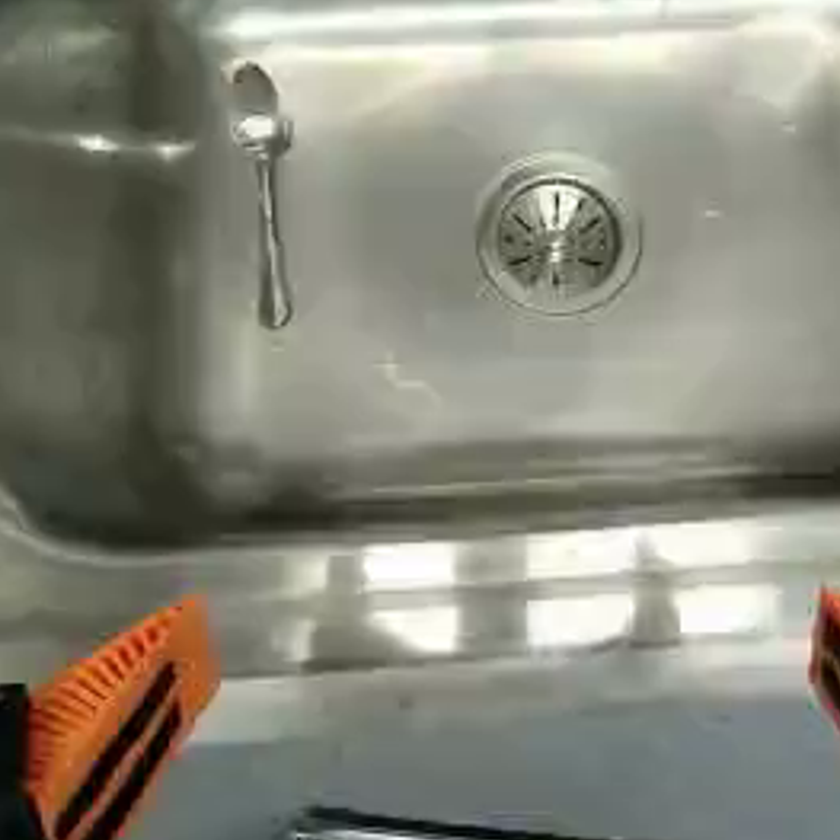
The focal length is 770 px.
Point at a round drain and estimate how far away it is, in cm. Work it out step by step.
Position in the image: (557, 244)
Edge pixels: (494, 194), (617, 290)
Size in the image = √((617 − 494)² + (290 − 194)²) = 156 px
Real size ≈ 10.8 cm
Depth = focal length × real size ÷ size in the image = 770 × 10.8 ÷ 156 = 53.3 cm
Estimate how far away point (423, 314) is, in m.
0.513
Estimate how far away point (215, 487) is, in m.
0.475
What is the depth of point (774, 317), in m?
0.515
